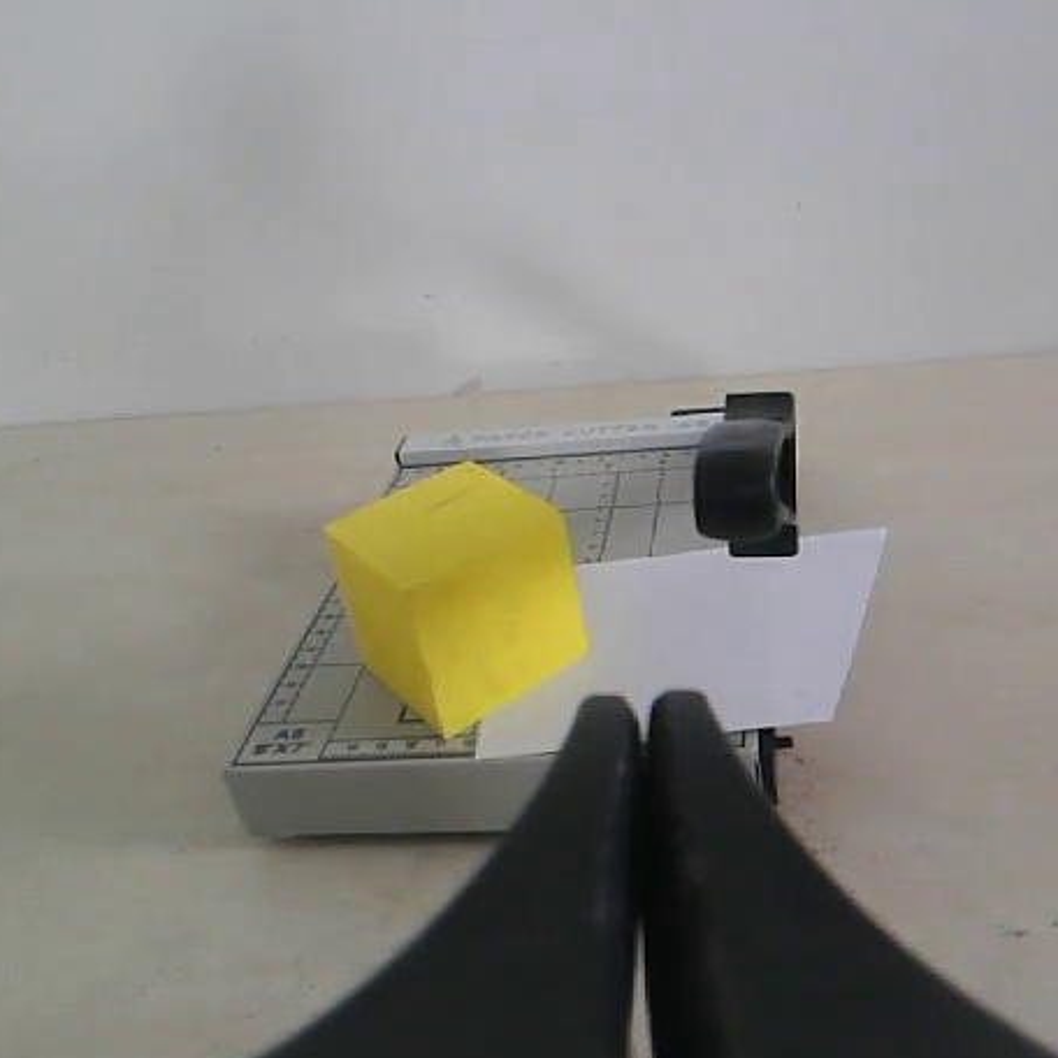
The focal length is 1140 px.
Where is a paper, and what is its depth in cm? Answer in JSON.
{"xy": [757, 634], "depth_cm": 40.9}
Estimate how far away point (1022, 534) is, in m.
0.511
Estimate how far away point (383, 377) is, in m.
0.729
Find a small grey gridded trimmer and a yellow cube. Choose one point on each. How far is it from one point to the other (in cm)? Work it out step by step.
Small grey gridded trimmer: at (335, 759), depth ≈ 38.2 cm
Yellow cube: at (453, 564), depth ≈ 36.3 cm
Difference in the image plane ≈ 7.9 cm
Depth difference = 38.2 − 36.3 = 1.9 cm
Distance = √(difference in the image plane² + depth difference²) = √(7.9² + 1.9²) = 8.1 cm
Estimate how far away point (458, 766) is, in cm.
37.2
